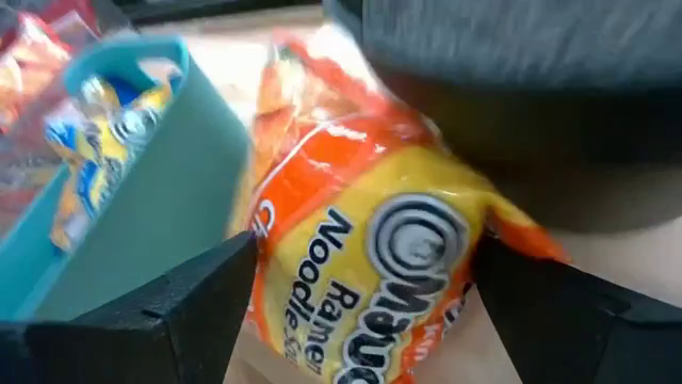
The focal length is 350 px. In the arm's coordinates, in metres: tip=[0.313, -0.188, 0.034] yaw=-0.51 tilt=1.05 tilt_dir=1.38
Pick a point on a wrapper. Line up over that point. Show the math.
Wrapper: pixel (319, 170)
Going straight down, the gripper lands at: (375, 252)
Error right in the image ≈ -0.002 m
Error up in the image ≈ 0.012 m
Image right, in the arm's axes = (cos(yaw), sin(yaw)) = (cos(-0.51), sin(-0.51)) = (0.873, -0.488)
Image up, in the arm's axes = (-sin(yaw), cos(yaw)) = (0.488, 0.873)
Move = error right · image right + error up · image up = -0.002 · (0.873, -0.488) + 0.012 · (0.488, 0.873) = (0.004, 0.011) m
Target = tip + move = (0.313, -0.188) + (0.004, 0.011) = (0.317, -0.177) m
Distance to move = √(0.004² + 0.011²) = 0.012 m
Lined up already (within 0.02 m)? 0.012 < 0.02, so yes
